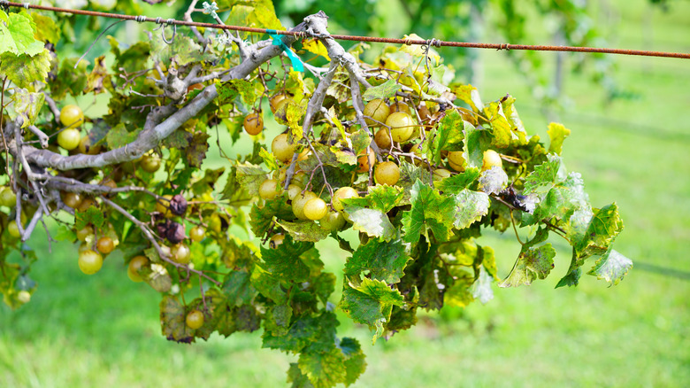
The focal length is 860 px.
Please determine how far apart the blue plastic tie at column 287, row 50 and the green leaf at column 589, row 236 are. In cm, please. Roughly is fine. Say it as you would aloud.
Thirty-one centimetres.
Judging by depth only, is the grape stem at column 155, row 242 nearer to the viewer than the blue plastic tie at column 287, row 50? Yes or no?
No.
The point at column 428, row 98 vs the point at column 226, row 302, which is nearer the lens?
The point at column 428, row 98.
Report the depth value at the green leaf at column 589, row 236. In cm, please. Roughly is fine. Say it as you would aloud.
Seventy-three centimetres.
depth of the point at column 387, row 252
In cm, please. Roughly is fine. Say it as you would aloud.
Seventy-two centimetres.
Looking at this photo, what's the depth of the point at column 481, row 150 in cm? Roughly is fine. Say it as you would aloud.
Seventy-six centimetres.
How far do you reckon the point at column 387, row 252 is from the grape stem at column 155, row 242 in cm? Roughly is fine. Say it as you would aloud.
Thirty centimetres.
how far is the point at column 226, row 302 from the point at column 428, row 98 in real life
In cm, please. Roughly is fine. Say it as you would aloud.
Thirty-one centimetres.
